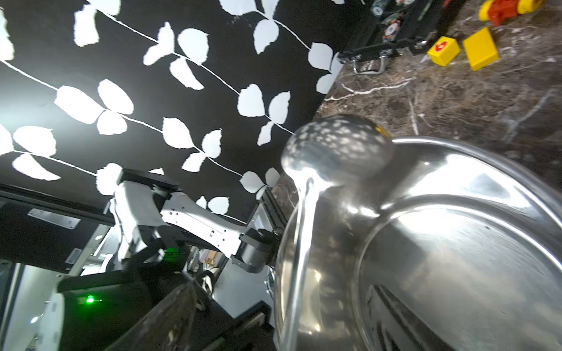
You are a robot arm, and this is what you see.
Q: camera to the surface at (139, 186) distance pls
A: 15.6 inches
Q: How far is the surface at (440, 102) from where the picture was taken?
A: 13.0 inches
Q: How far back from the lens is the surface at (276, 122)?
A: 25.8 inches
Q: Of the surface at (199, 176) and the surface at (187, 336), which lies nearer to the camera?
A: The surface at (187, 336)
Q: The surface at (374, 294) is how far from the camera?
A: 3.3 inches
Q: how far away is the surface at (270, 65) from the camera in this shot
A: 23.1 inches
